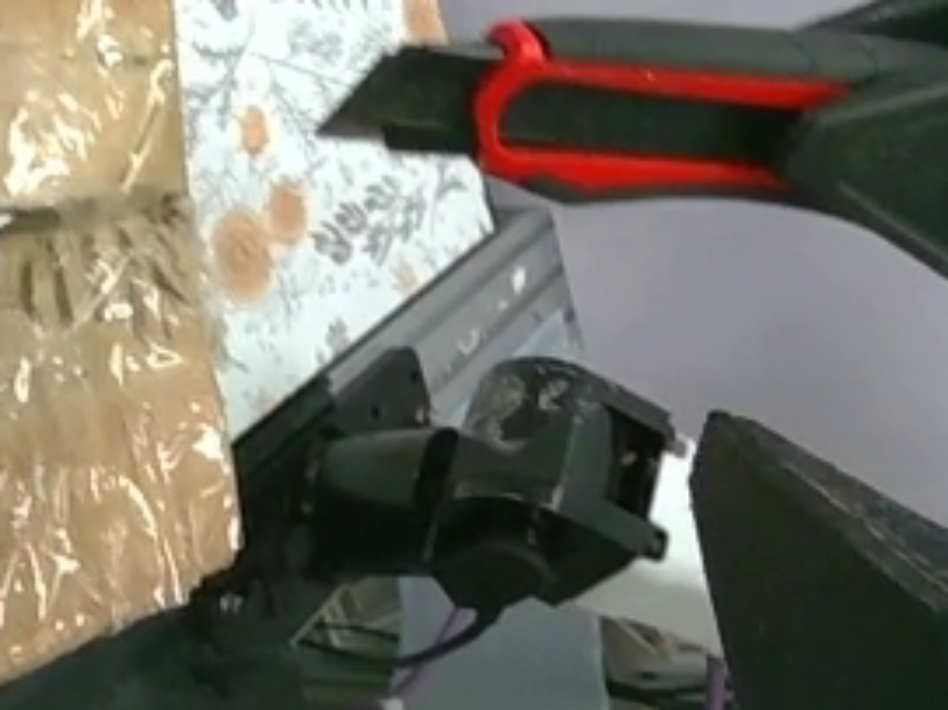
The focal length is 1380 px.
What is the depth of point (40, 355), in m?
0.162
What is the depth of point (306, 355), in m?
0.600
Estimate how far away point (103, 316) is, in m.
0.173
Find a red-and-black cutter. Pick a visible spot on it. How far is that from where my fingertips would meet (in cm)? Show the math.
Where the fingertips would meet: pixel (327, 444), depth ≈ 14.9 cm
Red-and-black cutter: pixel (571, 110), depth ≈ 23.4 cm
Ahead = object depth - fingertip depth = 23.4 - 14.9 = 8.5 cm
Right of the fingertips ≈ 4.1 cm
Down from the fingertips ≈ -4.7 cm
Distance = √(ahead² + right² + down²) = √(8.5² + 4.1² + (-4.7)²) = 10.5 cm
